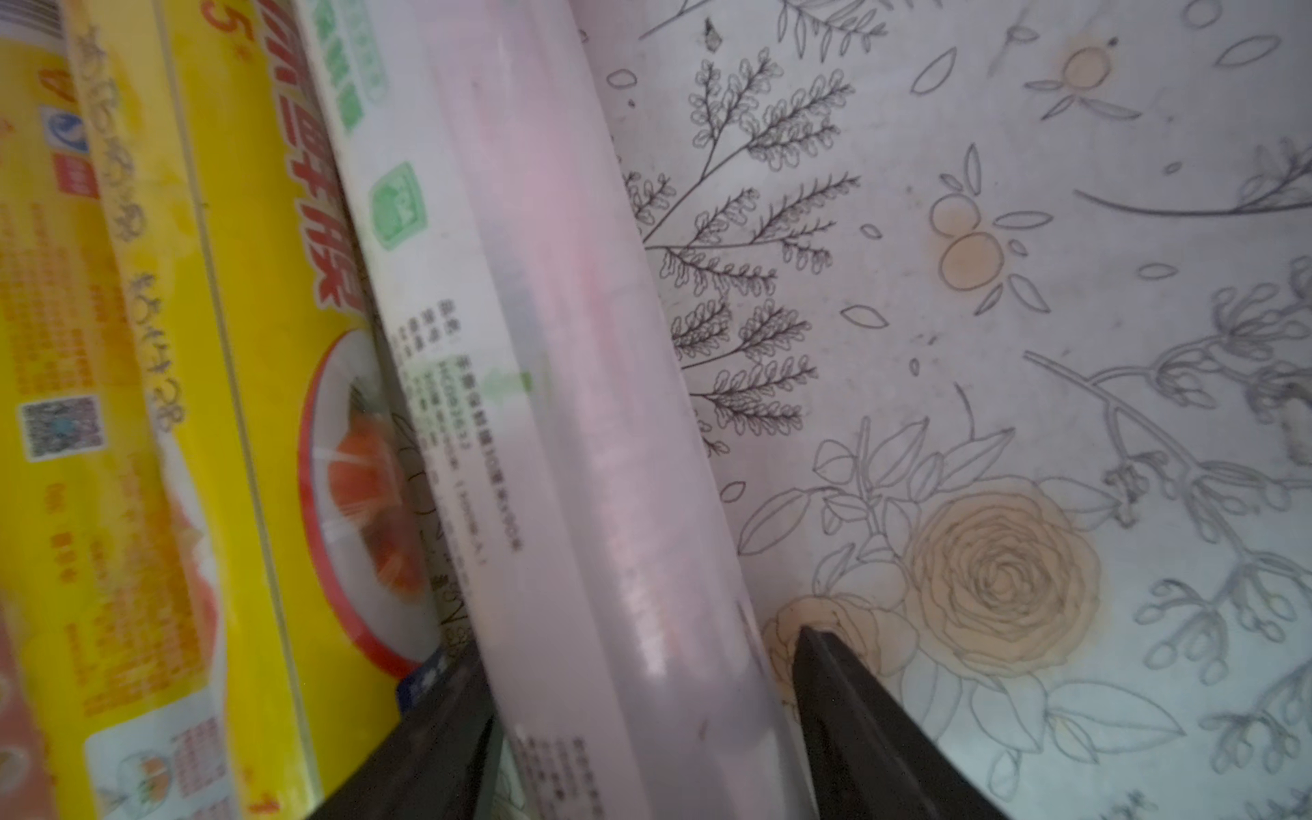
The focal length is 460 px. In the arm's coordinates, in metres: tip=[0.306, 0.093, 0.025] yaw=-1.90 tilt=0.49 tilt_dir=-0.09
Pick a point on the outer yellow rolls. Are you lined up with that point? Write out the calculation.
Outer yellow rolls: pixel (234, 354)
Where the gripper would land: (650, 667)
Offset right in the image ≈ -0.075 m
Offset up in the image ≈ 0.059 m
Image right, in the arm's axes = (cos(yaw), sin(yaw)) = (cos(-1.90), sin(-1.90)) = (-0.323, -0.946)
Image up, in the arm's axes = (-sin(yaw), cos(yaw)) = (0.946, -0.323)
Move = offset right × image right + offset up × image up = -0.075 × (-0.323, -0.946) + 0.059 × (0.946, -0.323) = (0.080, 0.052) m
Goal = tip + move = (0.306, 0.093) + (0.080, 0.052) = (0.386, 0.145) m
Distance to move = √(0.080² + 0.052²) = 0.095 m
Lined up (within 0.02 m)? 0.095 ≥ 0.02, so no
